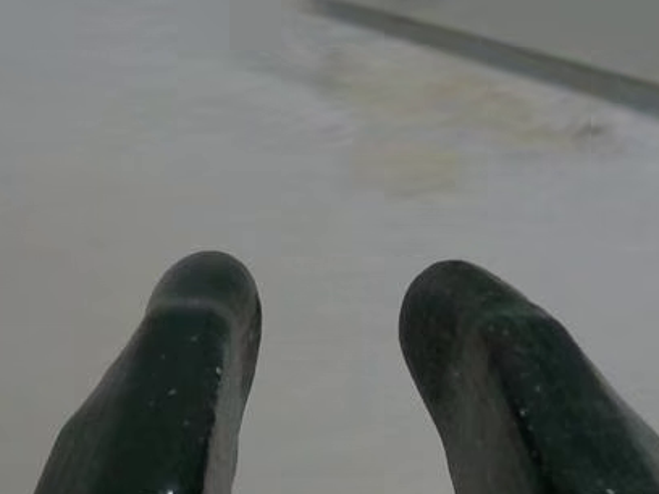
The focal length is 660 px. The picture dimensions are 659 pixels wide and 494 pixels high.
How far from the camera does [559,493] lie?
60 mm

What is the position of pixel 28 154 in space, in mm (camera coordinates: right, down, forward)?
(-90, -28, 190)

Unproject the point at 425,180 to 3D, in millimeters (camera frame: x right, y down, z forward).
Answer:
(30, -21, 205)

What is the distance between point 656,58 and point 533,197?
52mm

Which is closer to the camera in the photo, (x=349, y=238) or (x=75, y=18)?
(x=75, y=18)

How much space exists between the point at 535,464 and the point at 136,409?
3.7 centimetres

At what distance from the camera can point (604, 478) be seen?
0.060 meters

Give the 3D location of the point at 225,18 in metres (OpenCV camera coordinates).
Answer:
(-0.027, -0.060, 0.171)

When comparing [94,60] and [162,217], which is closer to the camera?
[94,60]

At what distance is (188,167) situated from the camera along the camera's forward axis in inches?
7.73

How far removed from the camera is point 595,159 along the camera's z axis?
0.201m

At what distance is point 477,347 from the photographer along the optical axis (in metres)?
0.078

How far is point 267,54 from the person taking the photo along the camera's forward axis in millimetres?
177

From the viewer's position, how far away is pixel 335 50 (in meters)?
0.178

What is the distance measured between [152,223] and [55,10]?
0.229 feet

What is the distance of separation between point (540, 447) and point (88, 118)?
16.1 centimetres

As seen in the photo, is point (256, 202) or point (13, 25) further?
point (256, 202)

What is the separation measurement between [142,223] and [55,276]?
0.039 m

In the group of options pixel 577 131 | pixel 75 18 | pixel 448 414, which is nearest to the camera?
pixel 448 414

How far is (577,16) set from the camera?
0.561 ft

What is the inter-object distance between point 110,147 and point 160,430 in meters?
0.148

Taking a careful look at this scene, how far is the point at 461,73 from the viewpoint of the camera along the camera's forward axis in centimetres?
18.3

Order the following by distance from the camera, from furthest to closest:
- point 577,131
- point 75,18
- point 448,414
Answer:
point 577,131 > point 75,18 > point 448,414
